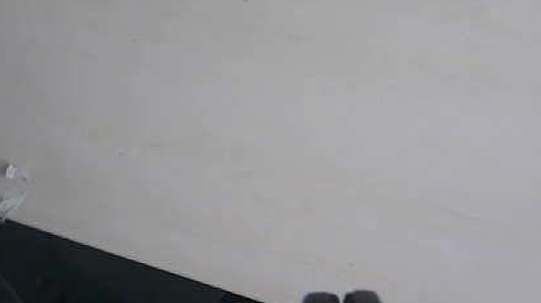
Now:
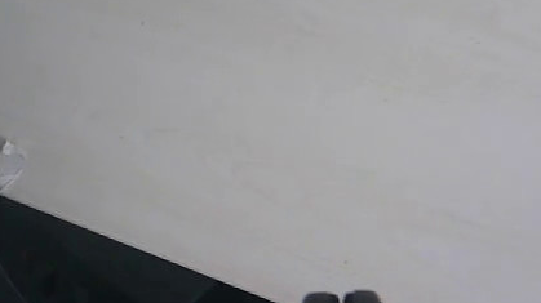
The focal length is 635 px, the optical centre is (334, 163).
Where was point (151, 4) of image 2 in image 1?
[142, 20]
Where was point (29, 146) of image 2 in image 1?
[31, 168]
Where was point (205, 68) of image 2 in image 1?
[199, 80]
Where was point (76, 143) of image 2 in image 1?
[77, 162]
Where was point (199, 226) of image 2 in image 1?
[202, 237]
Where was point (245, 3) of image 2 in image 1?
[235, 12]
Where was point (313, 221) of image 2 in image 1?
[314, 225]
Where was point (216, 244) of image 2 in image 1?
[220, 254]
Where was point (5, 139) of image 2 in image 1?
[8, 163]
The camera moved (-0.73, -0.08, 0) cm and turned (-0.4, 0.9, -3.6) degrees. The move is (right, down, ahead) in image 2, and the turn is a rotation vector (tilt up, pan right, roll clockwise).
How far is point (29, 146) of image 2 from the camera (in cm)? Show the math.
Same point in image 1: (31, 168)
Lens distortion: small
Corrected for the turn = (31, 168) rotated by (0.4, -0.9, 3.6) degrees = (19, 144)
Shift in x = 19 - 29 = -10 px
Pixels from centre = 19 - 334 = -315 px
Depth = (focal length * move right - pixels from centre * move ahead) / shift = (635 * (-0.73) - (-315) * 0) / (-10) = (-463.55 - 0) / (-10) = -463.55 / (-10) = 46.4 cm
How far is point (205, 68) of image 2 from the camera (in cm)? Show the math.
Same point in image 1: (199, 80)
Lens distortion: small
Corrected for the turn = (199, 80) rotated by (0.4, -0.9, 3.6) degrees = (194, 67)
Shift in x = 194 - 205 = -11 px
Pixels from centre = 194 - 334 = -140 px
Depth = (focal length * move right - pixels from centre * move ahead) / shift = (635 * (-0.73) - (-140) * 0) / (-11) = (-463.55 - 0) / (-11) = -463.55 / (-11) = 42.1 cm
